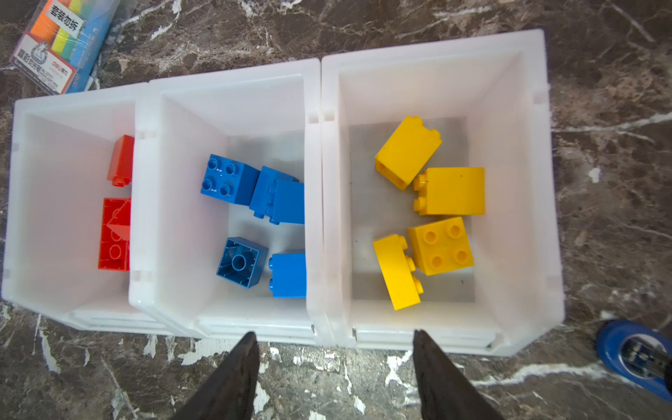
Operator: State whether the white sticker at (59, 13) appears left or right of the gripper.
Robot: left
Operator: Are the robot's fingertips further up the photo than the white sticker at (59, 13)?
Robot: no
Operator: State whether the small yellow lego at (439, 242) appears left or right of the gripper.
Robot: right
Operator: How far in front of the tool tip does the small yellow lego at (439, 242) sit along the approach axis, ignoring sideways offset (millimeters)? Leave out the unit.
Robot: 72
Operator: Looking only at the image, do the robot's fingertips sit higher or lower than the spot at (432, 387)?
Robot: higher
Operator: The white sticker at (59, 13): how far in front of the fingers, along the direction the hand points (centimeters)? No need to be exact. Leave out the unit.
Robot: 26
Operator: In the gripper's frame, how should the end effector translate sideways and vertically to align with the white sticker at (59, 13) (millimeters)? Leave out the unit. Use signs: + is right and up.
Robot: -298, 152
